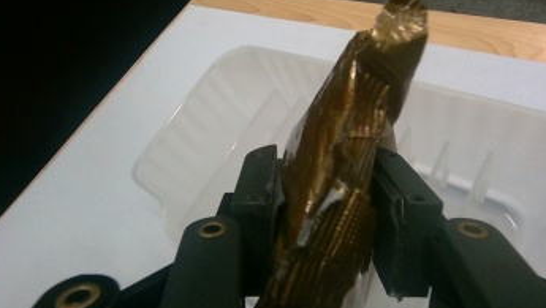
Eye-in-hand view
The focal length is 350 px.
For the surface at (7,202) and the crinkled gold-brown foil packet at (344,161), how much farther from the camera is the first?
=> 375 mm
What is the true 3D distance from the crinkled gold-brown foil packet at (344,161) to the surface at (57,35)?
=> 510 mm
Report the depth value at the surface at (331,198).
=> 74 mm
which one closer to camera, the surface at (57,35) or the surface at (500,177)?
=> the surface at (500,177)
